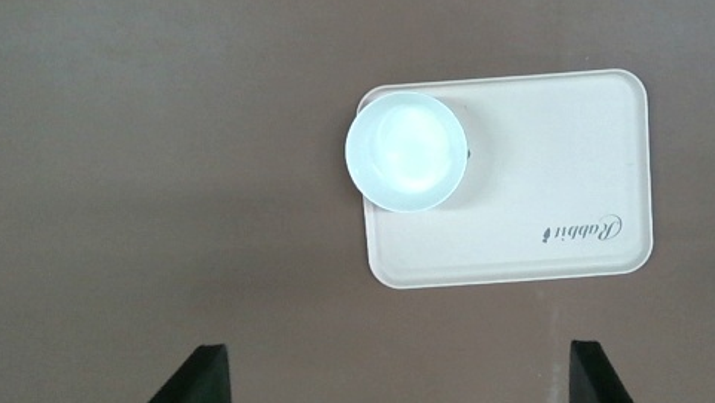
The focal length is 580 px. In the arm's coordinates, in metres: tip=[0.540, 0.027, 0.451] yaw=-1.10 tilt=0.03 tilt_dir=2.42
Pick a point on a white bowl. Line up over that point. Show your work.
White bowl: pixel (406, 144)
Where the gripper would land: (442, 153)
Offset right in the picture ≈ -0.037 m
Offset up in the picture ≈ 0.010 m
Picture right, in the arm's axes = (cos(yaw), sin(yaw)) = (cos(-1.10), sin(-1.10)) = (0.454, -0.891)
Picture up, in the arm's axes = (-sin(yaw), cos(yaw)) = (0.891, 0.454)
Move = offset right × picture right + offset up × picture up = -0.037 × (0.454, -0.891) + 0.010 × (0.891, 0.454) = (-0.008, 0.038) m
Target = tip + move = (0.540, 0.027) + (-0.008, 0.038) = (0.532, 0.065) m
Length of the move = √((-0.008)² + 0.038²) = 0.039 m
Lined up already (within 0.02 m)? 0.039 ≥ 0.02, so no
